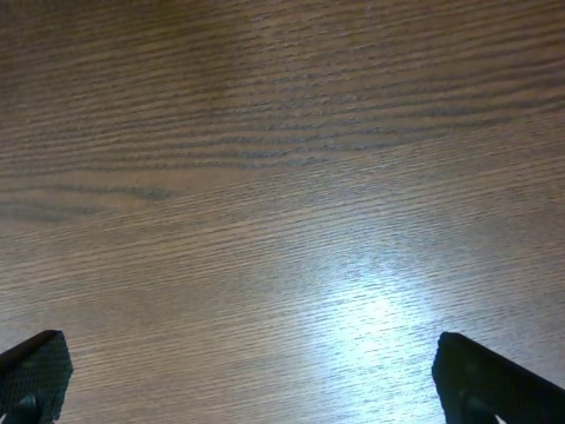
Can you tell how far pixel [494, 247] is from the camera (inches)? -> About 8.3 in
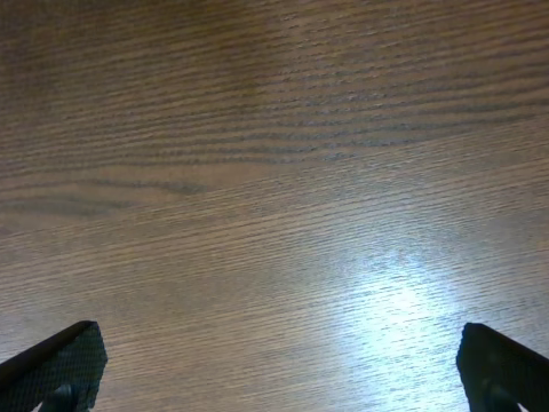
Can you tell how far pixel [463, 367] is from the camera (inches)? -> About 3.6 in
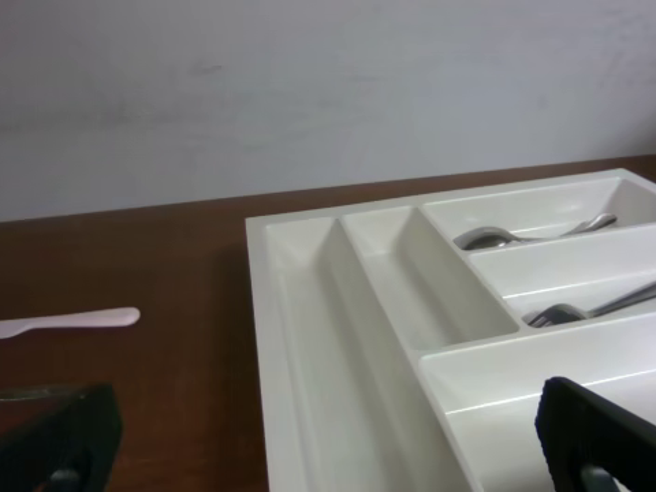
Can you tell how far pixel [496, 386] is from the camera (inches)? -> About 11.4 in
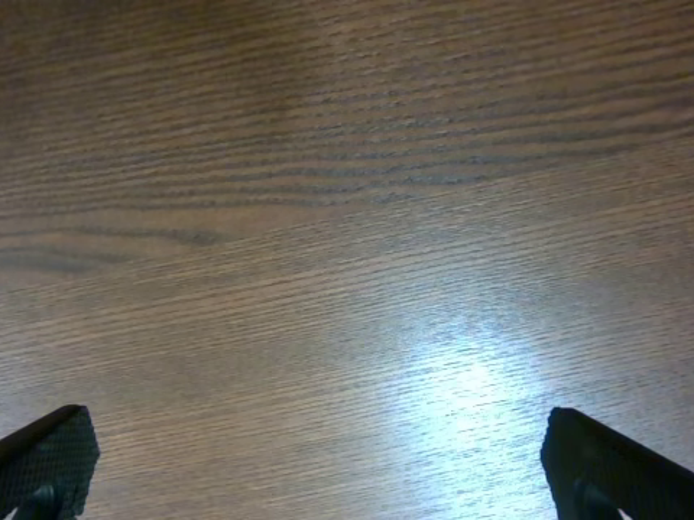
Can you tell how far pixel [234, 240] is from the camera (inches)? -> About 7.1 in
